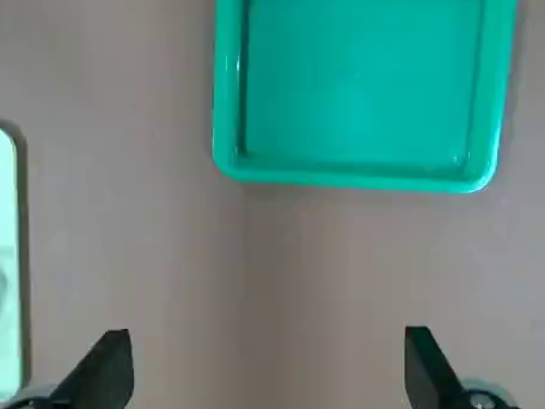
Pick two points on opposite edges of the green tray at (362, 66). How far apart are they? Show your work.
Actual span ≈ 33.8 cm
Edge pixels: (215, 60), (508, 78)
Span in pixels = sqrt((508 - 215)^2 + (78 - 60)^2) = 294 px
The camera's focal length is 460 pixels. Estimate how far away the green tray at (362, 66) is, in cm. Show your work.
Distance = focal length * actual span / span in pixels = 460 * 33.8 / 294 = 52.9 cm
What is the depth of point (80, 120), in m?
0.577
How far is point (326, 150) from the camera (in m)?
0.566
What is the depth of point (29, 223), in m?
0.600
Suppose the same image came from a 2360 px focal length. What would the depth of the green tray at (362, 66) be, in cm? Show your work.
Distance = focal length * actual span / span in pixels = 2360 * 33.8 / 294 = 271.3 cm
